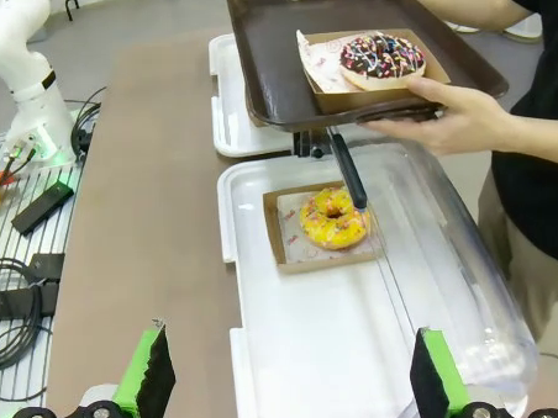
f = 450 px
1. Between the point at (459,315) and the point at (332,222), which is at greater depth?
I'd go with the point at (332,222).
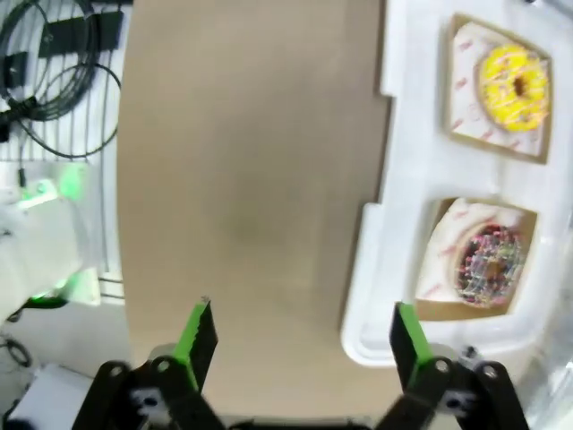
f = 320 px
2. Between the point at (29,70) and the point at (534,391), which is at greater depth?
I'd go with the point at (534,391).
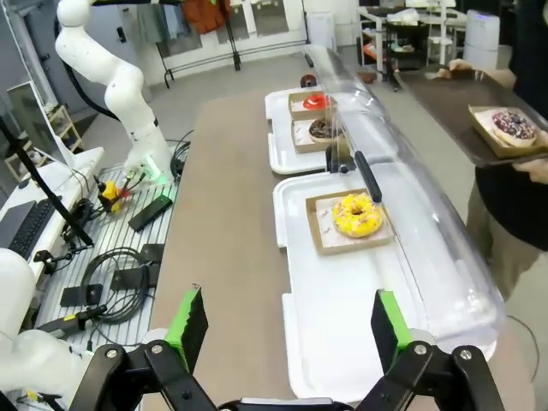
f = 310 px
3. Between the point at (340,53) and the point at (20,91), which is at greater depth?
I'd go with the point at (340,53).
